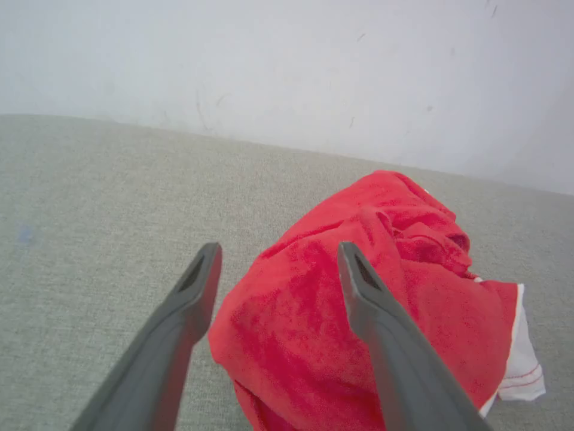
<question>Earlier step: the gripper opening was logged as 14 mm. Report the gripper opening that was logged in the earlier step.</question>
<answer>The gripper opening was logged as 14 mm.</answer>
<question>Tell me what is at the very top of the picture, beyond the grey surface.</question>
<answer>It is a plain, pale wall or panel with a few faint marks.</answer>
<question>Say how far the garment at pixel (293, 335) is from point (286, 124). [inches] Roughly is fine. Leave out the unit.</question>
<answer>18</answer>
<question>What's the length of the vector from point (339, 150) to point (168, 248) in inches? Roughly is fine. Leave out the unit.</question>
<answer>16</answer>
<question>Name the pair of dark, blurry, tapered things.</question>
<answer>The gripper's fingers</answer>
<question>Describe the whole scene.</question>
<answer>A crumpled piece of red fabric with some white at its edge lies on a plain grey surface, with a pale wall or panel behind it. Two dark gripper fingers reach in from the bottom of the view, in front of the fabric.</answer>
